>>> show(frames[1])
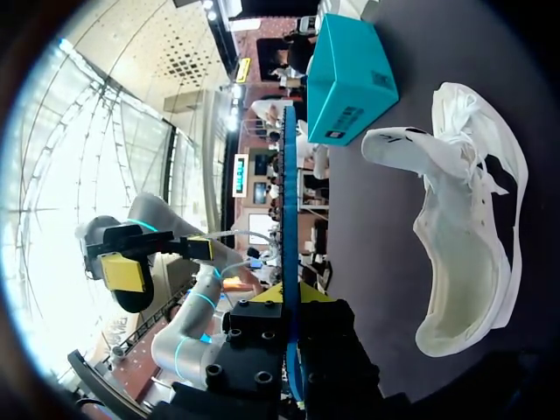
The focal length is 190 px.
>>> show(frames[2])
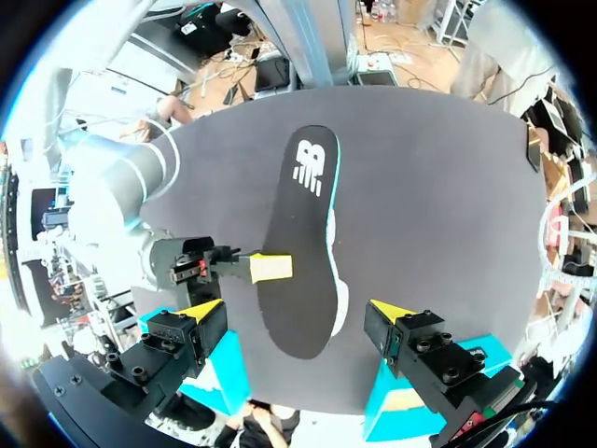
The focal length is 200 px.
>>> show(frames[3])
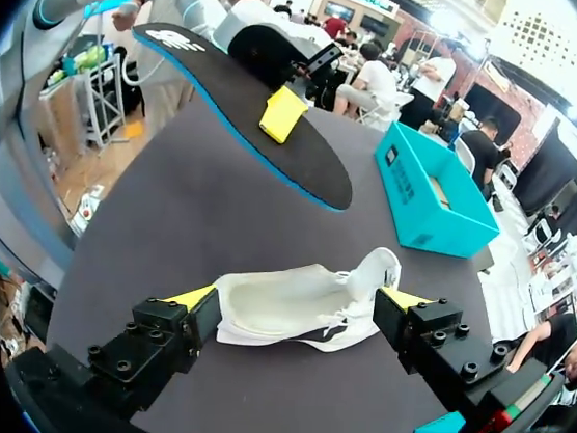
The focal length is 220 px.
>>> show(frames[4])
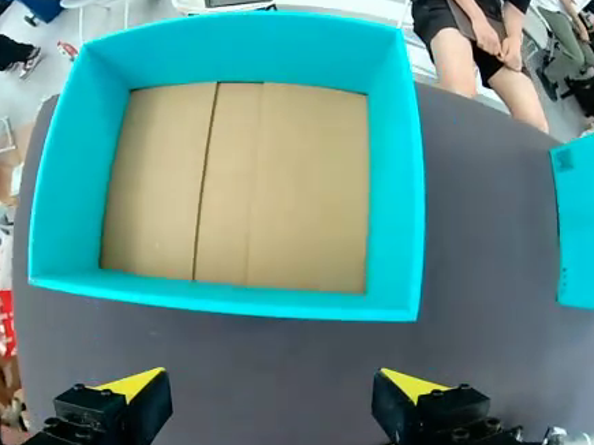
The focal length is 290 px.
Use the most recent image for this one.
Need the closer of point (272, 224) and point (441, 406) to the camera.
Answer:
Point (441, 406) is closest.
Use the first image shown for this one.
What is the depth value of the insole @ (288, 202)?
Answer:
That's 8 centimetres.
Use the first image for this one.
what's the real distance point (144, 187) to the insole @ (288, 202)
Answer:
Straight line: 571 centimetres.
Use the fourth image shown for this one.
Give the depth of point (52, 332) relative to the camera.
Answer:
Looks like 31 centimetres.
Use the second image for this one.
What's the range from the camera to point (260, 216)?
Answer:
The camera is 45 centimetres from point (260, 216).
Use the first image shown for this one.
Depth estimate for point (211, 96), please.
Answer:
Roughly 462 centimetres from the viewpoint.
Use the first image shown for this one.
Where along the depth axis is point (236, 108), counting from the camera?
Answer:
Maybe 563 centimetres.
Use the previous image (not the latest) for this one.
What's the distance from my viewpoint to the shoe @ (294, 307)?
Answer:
It's roughly 26 centimetres from the lens.
